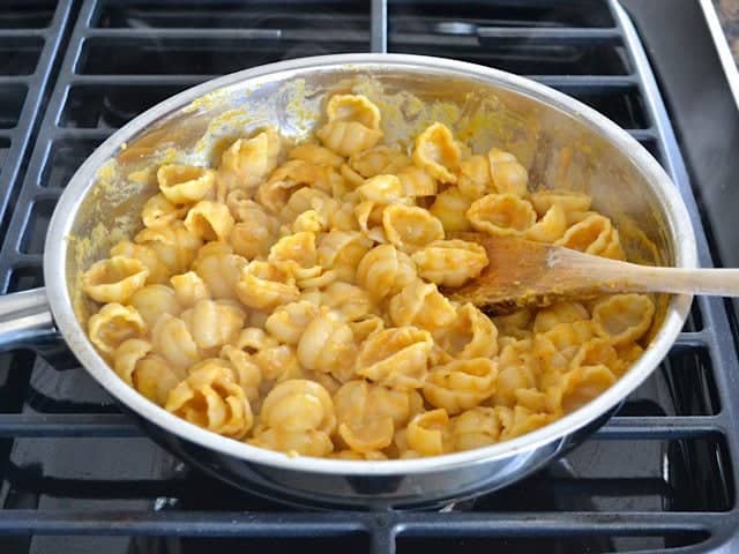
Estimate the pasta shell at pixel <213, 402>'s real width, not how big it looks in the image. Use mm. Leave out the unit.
24

